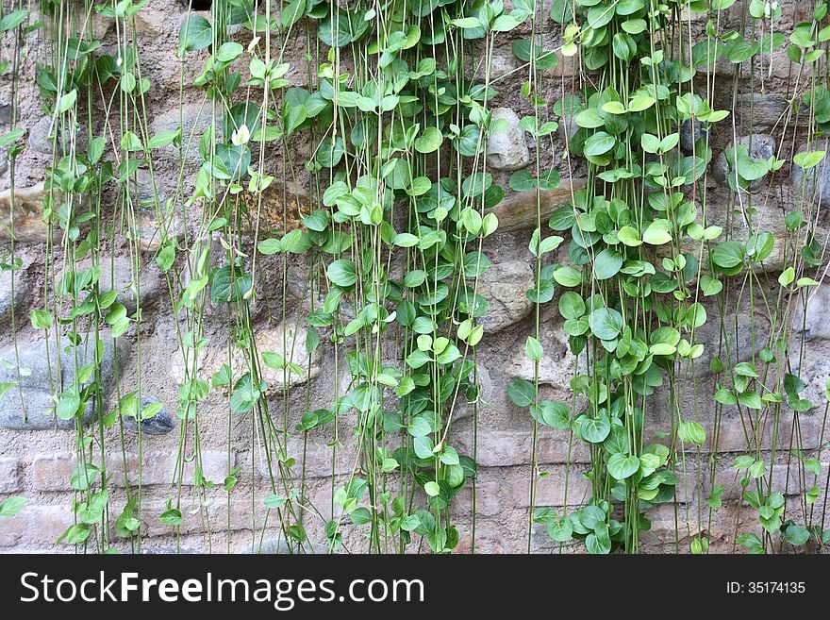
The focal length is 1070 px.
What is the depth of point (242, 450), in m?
1.288
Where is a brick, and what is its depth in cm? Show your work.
Position in the image: (151, 469)
Edge pixels: (32, 473), (232, 465)
Apparent size = √((232 − 32)² + (473 − 465)²) = 200 px
Real size ≈ 24.0 cm
Distance from the camera = focal length × real size ÷ apparent size = 1070 × 24.0 ÷ 200 = 128.4 cm
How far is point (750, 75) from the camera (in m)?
1.254
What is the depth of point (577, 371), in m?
1.241
